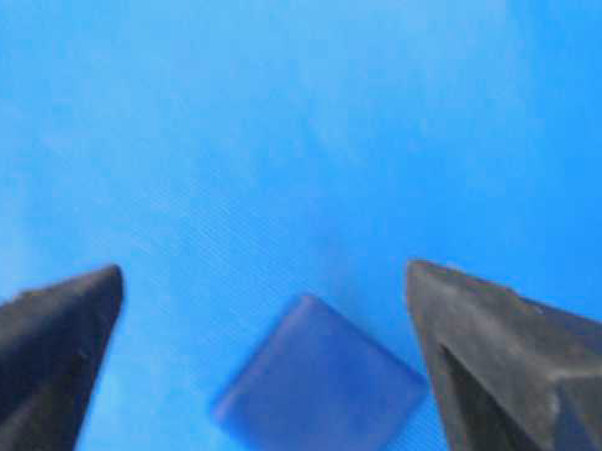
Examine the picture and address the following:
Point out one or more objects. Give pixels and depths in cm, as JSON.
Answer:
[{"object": "block", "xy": [321, 398], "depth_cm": 17.7}]

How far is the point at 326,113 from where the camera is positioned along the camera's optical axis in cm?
24.8

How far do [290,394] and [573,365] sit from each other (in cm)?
9.4

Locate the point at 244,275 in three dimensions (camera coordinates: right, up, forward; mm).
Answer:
(-16, -15, 233)

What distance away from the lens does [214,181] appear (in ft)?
0.795

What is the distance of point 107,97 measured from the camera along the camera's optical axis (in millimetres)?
253

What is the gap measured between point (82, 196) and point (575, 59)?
0.513 ft

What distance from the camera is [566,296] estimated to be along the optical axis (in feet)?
0.745

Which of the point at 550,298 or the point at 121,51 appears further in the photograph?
the point at 121,51

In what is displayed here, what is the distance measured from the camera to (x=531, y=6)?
0.256 m

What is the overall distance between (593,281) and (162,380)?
0.125m

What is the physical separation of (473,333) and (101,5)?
19.5 centimetres

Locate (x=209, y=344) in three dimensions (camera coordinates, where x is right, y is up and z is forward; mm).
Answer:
(-26, -34, 227)

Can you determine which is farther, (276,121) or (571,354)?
(276,121)

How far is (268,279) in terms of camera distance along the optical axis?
0.232 meters

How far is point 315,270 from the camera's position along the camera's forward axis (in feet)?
0.763

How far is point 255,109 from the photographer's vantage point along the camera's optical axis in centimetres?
24.9

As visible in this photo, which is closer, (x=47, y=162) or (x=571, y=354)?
(x=571, y=354)
